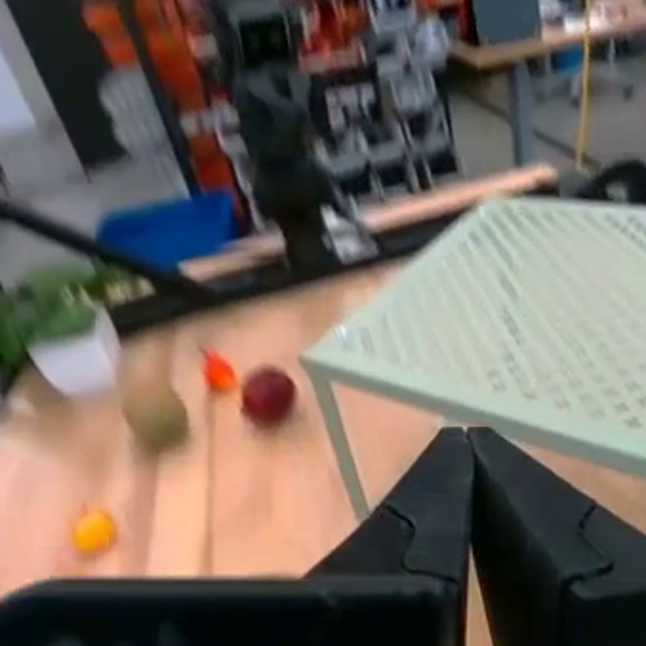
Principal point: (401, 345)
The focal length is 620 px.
Measured from the camera, what are the coordinates of the dark red ball along x right, y down, z forward? Please use cm.
-11.4, 3.8, 53.3
